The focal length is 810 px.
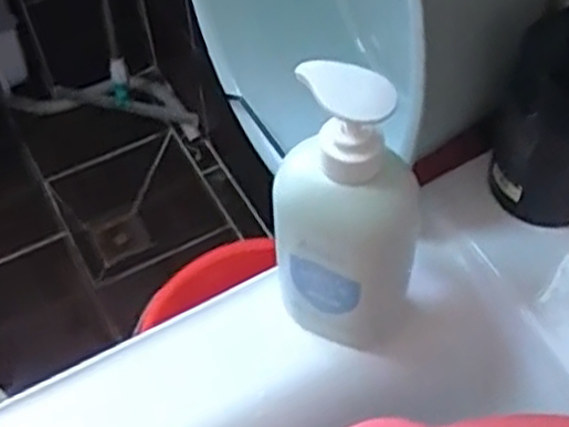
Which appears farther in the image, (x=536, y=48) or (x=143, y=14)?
(x=143, y=14)

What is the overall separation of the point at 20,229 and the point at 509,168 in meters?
1.41

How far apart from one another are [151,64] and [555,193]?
1543 millimetres

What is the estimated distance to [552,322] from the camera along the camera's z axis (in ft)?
1.95

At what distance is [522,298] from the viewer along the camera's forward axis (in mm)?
594

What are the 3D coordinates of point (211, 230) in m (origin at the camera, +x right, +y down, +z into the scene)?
(-0.149, 0.035, 1.659)

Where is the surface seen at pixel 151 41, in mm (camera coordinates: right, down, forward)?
(-311, -404, 1908)

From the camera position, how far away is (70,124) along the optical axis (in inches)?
75.34

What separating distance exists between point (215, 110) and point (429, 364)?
1289 millimetres

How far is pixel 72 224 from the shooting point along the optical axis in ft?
6.06

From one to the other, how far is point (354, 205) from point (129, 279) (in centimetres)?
127.9

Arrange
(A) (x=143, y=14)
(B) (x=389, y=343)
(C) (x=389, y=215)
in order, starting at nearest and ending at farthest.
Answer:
(C) (x=389, y=215), (B) (x=389, y=343), (A) (x=143, y=14)

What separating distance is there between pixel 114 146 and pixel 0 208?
29.0 centimetres

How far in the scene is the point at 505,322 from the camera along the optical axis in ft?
1.95

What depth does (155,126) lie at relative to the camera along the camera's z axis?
1.91 metres

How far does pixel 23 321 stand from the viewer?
164.0 cm

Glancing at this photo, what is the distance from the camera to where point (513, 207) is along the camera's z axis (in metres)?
0.59

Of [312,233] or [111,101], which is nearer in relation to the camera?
[312,233]

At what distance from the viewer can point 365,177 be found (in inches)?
17.40

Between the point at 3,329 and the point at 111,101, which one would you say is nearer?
the point at 3,329

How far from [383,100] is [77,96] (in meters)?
1.62

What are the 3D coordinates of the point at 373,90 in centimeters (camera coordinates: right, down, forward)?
(4.6, -6.3, 40.9)

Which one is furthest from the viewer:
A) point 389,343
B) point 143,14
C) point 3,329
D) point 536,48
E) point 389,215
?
point 143,14
